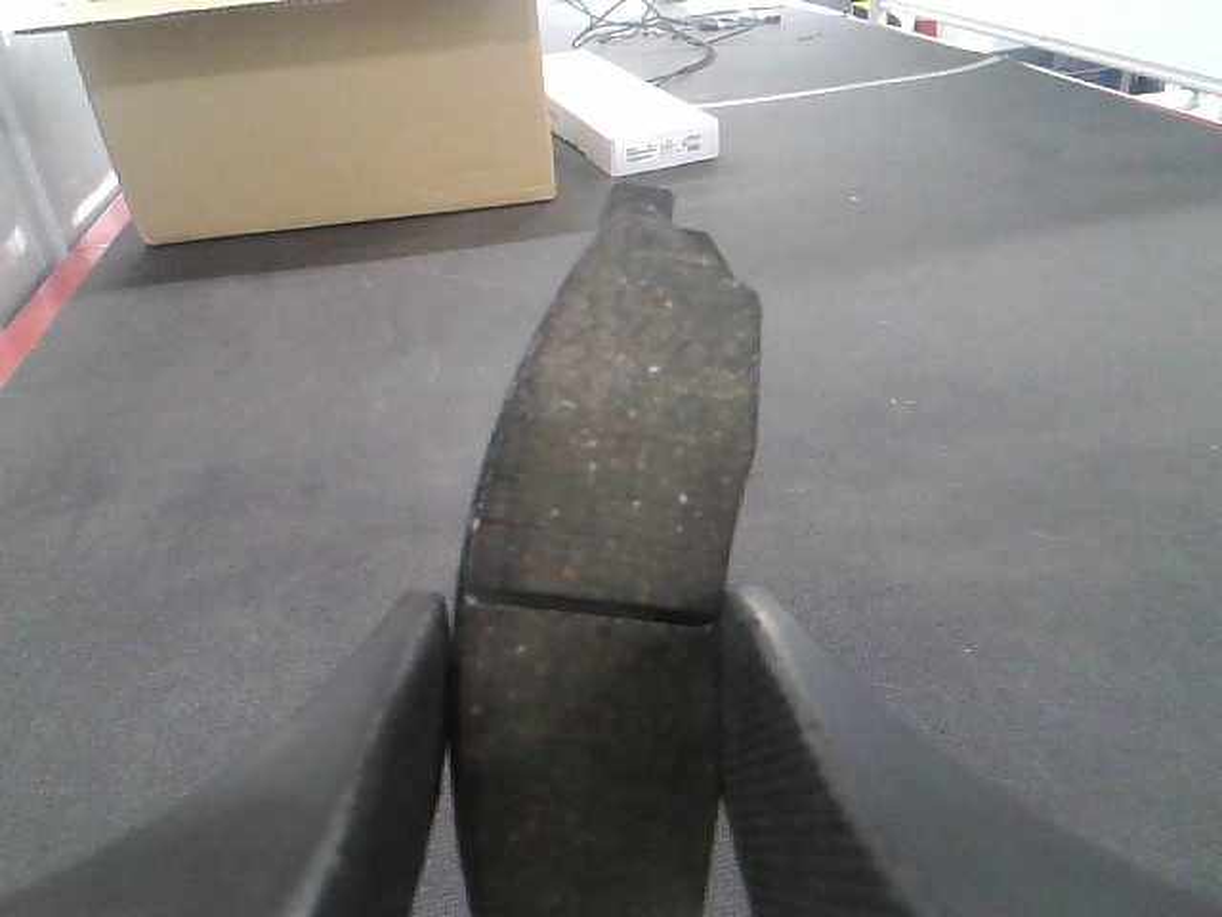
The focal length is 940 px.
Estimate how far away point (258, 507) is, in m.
0.569
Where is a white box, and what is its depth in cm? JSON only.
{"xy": [631, 117], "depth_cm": 112.9}
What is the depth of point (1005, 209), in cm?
90.0
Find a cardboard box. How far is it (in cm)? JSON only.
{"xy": [325, 104], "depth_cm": 94.4}
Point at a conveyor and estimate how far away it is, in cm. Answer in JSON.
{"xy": [993, 381], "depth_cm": 62.5}
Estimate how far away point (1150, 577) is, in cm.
45.5
